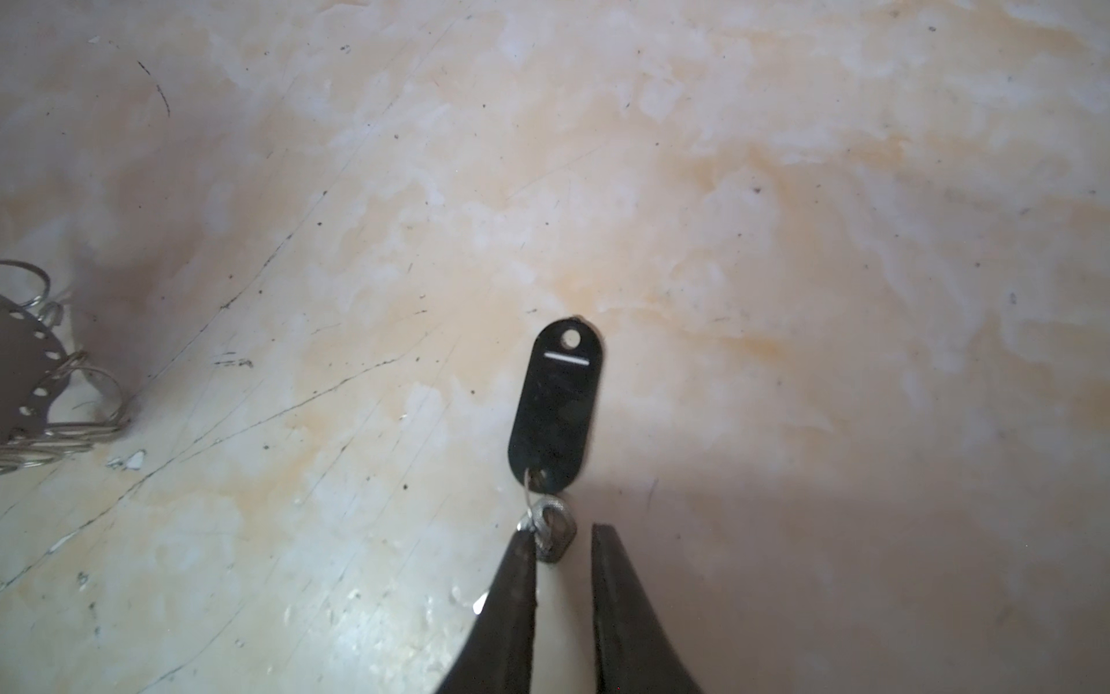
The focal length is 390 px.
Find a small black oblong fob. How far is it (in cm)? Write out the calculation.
Pixel: (564, 365)
Edges: (521, 395), (592, 412)
Apparent span = sqrt((592 - 521)^2 + (412 - 395)^2) = 73 px
Actual span ≈ 2.2 cm
Distance from the camera = focal length * actual span / apparent span = 390 * 2.2 / 73 = 11.8 cm
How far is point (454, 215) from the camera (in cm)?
14.1
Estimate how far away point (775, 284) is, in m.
0.116
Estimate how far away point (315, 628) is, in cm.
11.2
